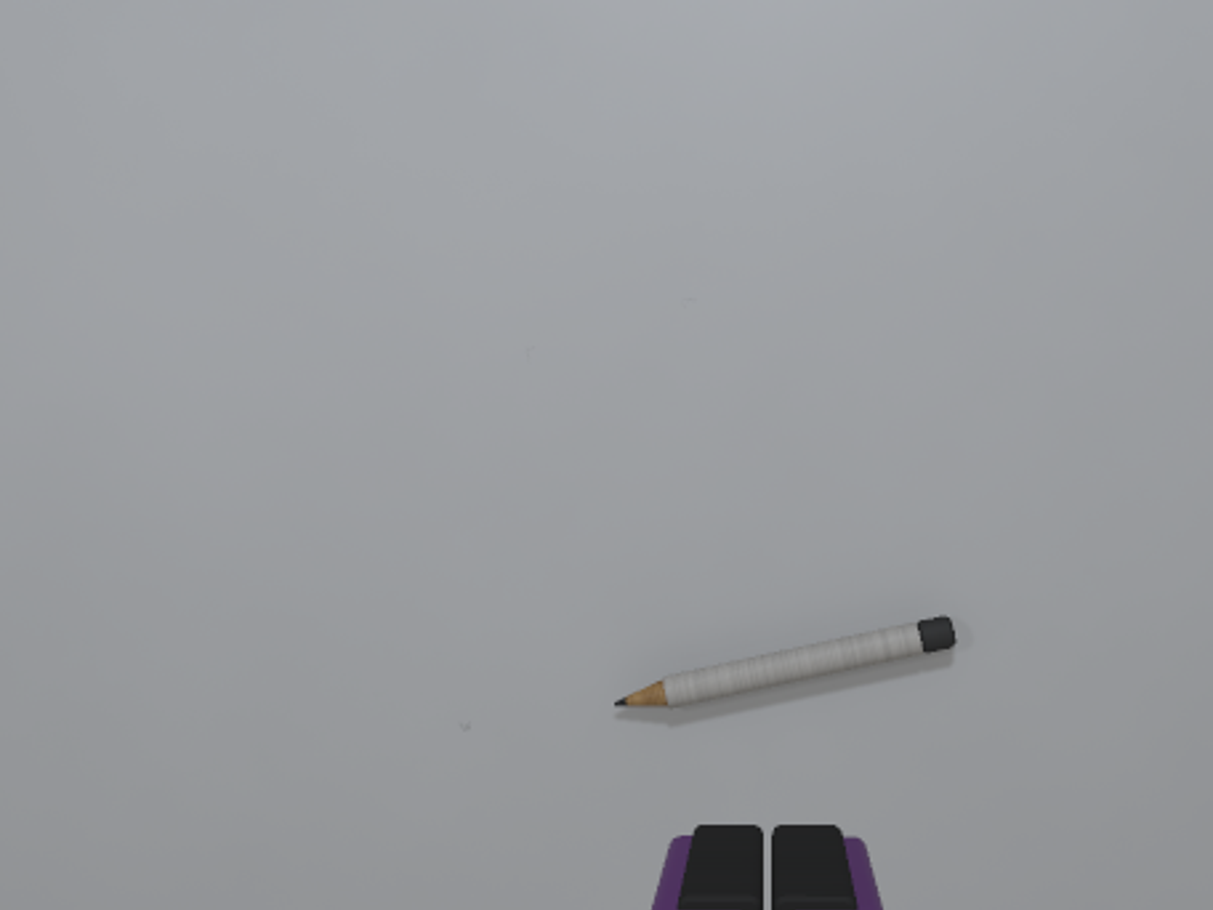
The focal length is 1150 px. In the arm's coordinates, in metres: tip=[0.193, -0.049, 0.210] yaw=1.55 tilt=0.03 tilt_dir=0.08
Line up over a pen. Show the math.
Pen: pixel (796, 663)
Spot straight below the gripper: (766, 650)
Gap right in the image ≈ 0.008 m
Gap up in the image ≈ -0.003 m
Image right, in the arm's axes = (cos(yaw), sin(yaw)) = (cos(1.55), sin(1.55)) = (0.021, 1.000)
Image up, in the arm's axes = (-sin(yaw), cos(yaw)) = (-1.000, 0.021)
Move = gap right * image right + gap up * image up = 0.008 * (0.021, 1.000) + (-0.003) * (-1.000, 0.021) = (0.003, 0.008) m
New position = tip + move = (0.193, -0.049) + (0.003, 0.008) = (0.196, -0.041) m
Length of the move = sqrt(0.003^2 + 0.008^2) = 0.009 m
Lined up before moving (within 0.02 m)? 0.009 < 0.02, so yes
